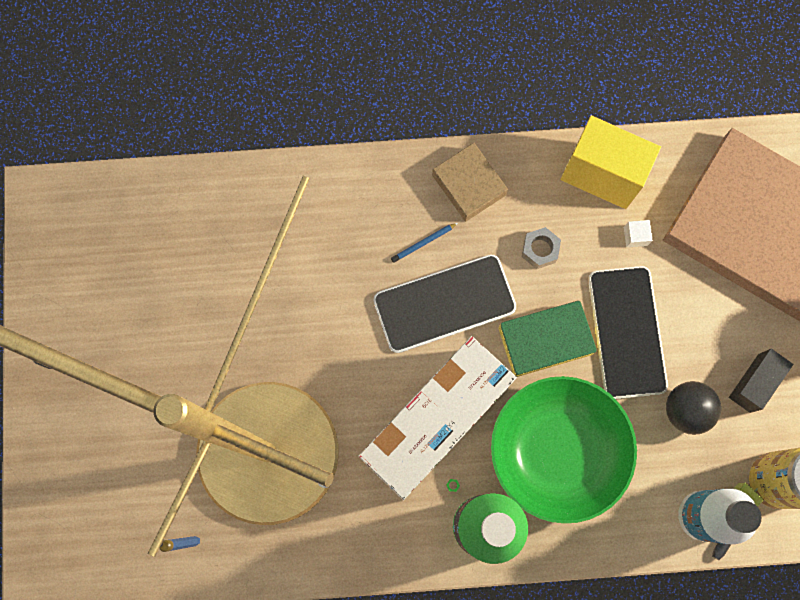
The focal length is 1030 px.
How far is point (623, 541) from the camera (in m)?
1.09
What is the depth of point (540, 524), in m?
1.09
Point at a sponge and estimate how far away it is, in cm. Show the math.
Location: (547, 338)
Edge pixels: (506, 350), (588, 326)
Size in pixels = √((588 - 506)² + (350 - 326)²) = 85 px
Real size ≈ 9.3 cm
Depth = focal length · real size / size in pixels = 1030 · 9.3 / 85 = 112.7 cm
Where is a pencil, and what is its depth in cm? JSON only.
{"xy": [179, 543], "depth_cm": 79.4}
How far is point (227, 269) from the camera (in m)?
1.15
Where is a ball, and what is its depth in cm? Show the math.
Location: (693, 407)
Edge pixels: (666, 408), (720, 408)
Size in pixels = 720 - 666 = 54 px
Real size ≈ 5.4 cm
Depth = focal length · real size / size in pixels = 1030 · 5.4 / 54 = 103.0 cm
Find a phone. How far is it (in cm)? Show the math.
Location: (444, 303)
Edge pixels: (382, 324), (507, 282)
Size in pixels = √((507 - 382)² + (324 - 282)²) = 132 px
Real size ≈ 14.6 cm
Depth = focal length · real size / size in pixels = 1030 · 14.6 / 132 = 113.9 cm
